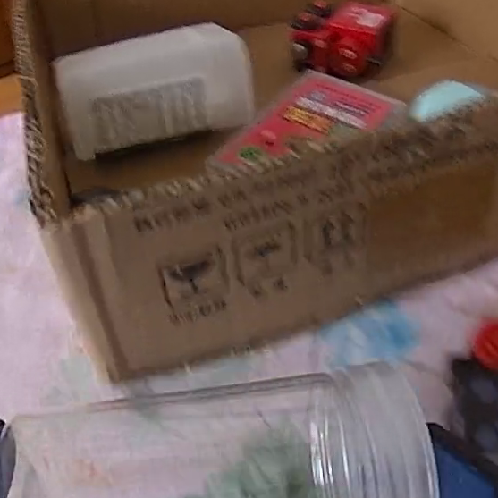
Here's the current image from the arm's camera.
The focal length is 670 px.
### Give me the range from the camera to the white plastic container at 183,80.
27.8 cm

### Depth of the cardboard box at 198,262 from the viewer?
20.2 cm

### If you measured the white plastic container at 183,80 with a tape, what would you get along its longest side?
8.4 cm

